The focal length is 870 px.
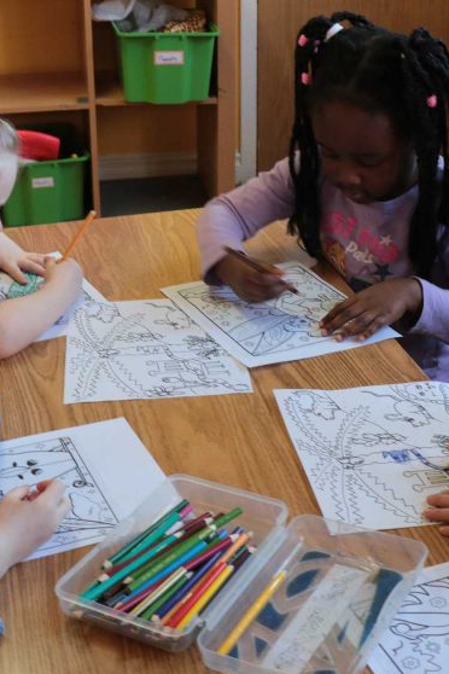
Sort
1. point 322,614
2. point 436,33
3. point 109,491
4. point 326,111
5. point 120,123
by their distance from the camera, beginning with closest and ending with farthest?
point 322,614 → point 109,491 → point 326,111 → point 436,33 → point 120,123

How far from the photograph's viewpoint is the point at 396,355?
1123 millimetres

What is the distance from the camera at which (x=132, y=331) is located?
1.19m

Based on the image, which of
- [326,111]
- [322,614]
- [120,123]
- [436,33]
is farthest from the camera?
[120,123]

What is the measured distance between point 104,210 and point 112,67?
0.54 meters

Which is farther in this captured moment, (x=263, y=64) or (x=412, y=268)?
(x=263, y=64)

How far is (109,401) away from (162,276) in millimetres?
385

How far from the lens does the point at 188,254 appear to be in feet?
4.73

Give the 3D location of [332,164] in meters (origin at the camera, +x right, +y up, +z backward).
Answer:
(0.16, 0.25, -1.25)

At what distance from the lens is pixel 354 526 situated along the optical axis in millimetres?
796

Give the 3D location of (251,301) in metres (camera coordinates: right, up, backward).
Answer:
(0.04, 0.05, -1.27)

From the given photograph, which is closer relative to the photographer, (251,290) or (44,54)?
(251,290)

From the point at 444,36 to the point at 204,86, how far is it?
0.81 metres

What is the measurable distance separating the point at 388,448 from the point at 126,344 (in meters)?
0.40

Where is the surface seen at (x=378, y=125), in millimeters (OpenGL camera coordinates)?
(210, 289, -1187)

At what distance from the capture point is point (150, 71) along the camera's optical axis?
2782 millimetres

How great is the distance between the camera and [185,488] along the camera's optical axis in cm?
84

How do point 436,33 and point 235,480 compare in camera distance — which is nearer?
point 235,480

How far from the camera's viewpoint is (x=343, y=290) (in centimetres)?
131

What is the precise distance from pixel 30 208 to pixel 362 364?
200cm

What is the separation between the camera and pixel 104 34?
3156 mm

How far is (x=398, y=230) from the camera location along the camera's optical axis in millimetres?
1358

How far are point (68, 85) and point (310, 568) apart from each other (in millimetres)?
2593
